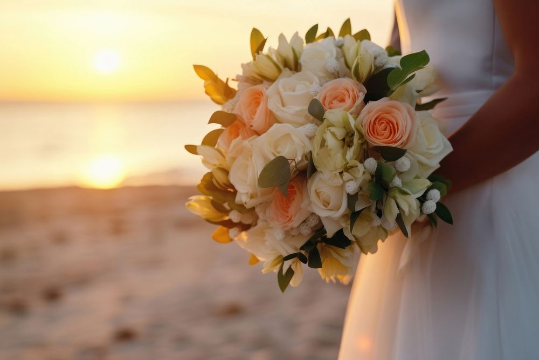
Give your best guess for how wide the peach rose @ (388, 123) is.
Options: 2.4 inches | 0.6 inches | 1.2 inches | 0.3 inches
2.4 inches
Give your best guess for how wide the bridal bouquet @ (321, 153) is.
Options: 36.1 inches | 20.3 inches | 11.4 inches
11.4 inches
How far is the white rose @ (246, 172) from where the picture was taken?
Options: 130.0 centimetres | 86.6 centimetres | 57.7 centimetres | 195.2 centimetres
86.6 centimetres
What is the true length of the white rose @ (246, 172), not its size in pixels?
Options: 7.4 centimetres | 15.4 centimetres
7.4 centimetres
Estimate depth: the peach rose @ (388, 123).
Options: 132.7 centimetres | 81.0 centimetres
81.0 centimetres
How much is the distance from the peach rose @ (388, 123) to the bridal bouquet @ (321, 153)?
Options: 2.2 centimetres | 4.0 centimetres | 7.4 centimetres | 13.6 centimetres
7.4 centimetres
